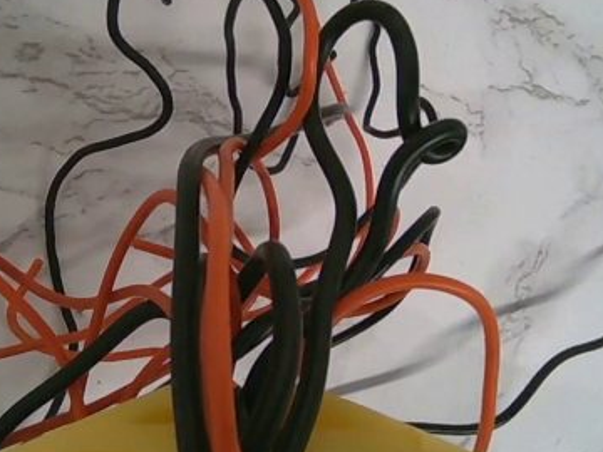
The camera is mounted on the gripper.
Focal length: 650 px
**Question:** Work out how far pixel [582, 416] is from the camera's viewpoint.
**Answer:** About 228 millimetres.

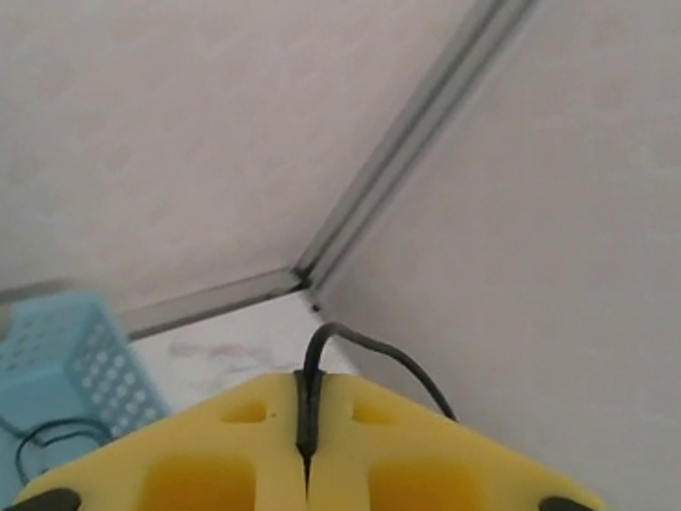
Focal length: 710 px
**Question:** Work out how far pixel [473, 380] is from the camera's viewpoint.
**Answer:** About 710 millimetres.

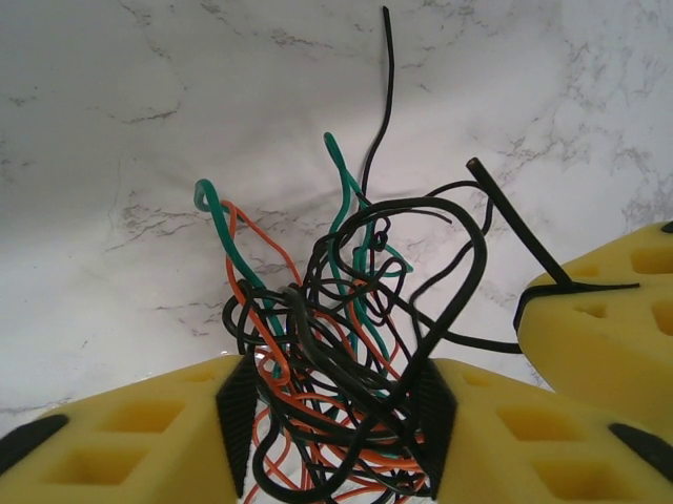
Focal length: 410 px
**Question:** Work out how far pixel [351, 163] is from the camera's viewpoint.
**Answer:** About 201 millimetres.

